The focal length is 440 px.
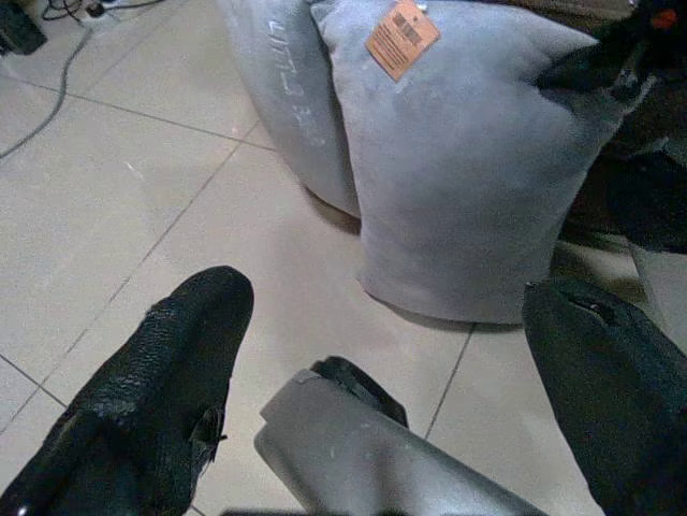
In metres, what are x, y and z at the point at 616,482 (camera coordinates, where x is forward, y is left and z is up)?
(0.072, -0.044, -0.037)

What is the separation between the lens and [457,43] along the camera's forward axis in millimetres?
324

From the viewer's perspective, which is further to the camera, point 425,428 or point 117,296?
point 117,296

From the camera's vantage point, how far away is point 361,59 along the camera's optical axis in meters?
0.38

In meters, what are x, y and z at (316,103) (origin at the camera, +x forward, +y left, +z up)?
(0.489, 0.038, 0.172)

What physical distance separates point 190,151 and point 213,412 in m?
0.90

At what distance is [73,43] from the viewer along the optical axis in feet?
4.01

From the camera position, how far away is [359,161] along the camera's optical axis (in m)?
0.45

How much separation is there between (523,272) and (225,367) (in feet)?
1.45

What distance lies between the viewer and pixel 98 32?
1.23 meters

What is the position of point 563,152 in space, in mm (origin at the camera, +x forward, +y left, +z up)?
(340, -165, 82)

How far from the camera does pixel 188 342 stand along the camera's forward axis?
0.07m

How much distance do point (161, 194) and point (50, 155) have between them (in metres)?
0.34

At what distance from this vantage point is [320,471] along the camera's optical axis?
0.22 metres

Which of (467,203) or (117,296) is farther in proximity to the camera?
(117,296)

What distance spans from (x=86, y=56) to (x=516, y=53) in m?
1.26

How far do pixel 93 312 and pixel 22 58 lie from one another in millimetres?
954

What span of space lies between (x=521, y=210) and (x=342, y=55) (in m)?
0.21

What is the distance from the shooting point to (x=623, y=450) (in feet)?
0.23

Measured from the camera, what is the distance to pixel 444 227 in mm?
425

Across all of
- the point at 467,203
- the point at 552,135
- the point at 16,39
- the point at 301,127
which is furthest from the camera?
the point at 16,39

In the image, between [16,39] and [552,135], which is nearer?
[552,135]

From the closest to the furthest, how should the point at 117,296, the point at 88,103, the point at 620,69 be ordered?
the point at 620,69, the point at 117,296, the point at 88,103
